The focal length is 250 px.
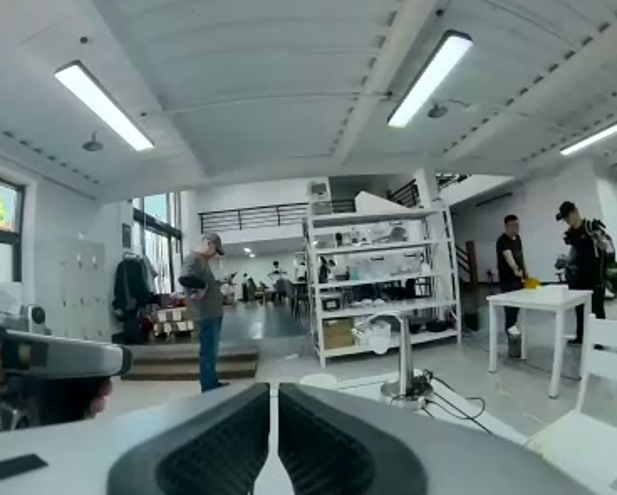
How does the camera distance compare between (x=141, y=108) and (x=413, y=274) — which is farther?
(x=413, y=274)

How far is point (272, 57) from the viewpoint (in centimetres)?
178.7

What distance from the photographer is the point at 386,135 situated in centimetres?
331.1

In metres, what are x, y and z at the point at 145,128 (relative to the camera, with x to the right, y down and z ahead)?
(-1.742, -1.344, 2.280)

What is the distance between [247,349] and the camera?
10.518ft

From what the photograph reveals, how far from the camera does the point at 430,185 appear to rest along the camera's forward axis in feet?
12.731

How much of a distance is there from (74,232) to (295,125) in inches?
133.12

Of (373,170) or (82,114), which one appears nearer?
(82,114)

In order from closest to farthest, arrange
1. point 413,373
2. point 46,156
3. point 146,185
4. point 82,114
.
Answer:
point 413,373, point 82,114, point 46,156, point 146,185

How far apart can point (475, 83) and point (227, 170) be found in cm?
330.6

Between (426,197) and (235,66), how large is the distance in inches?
130.55

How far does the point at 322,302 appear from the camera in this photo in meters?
3.132

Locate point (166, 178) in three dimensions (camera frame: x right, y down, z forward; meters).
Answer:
(-2.110, -1.075, 3.385)

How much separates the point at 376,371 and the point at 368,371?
0.312ft

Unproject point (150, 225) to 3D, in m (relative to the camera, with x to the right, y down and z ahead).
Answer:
(-3.507, -0.531, 4.942)

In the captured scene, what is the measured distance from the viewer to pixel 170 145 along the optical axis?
274.6 centimetres

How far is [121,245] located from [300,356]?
12.243 feet

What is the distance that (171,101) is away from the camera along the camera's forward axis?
1990 millimetres

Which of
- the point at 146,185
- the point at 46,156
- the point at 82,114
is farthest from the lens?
the point at 146,185

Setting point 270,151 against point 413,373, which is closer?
point 413,373

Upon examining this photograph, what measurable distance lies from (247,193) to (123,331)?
360.3cm

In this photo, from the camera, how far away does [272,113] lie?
2.548 meters

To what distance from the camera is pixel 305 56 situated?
71.93 inches
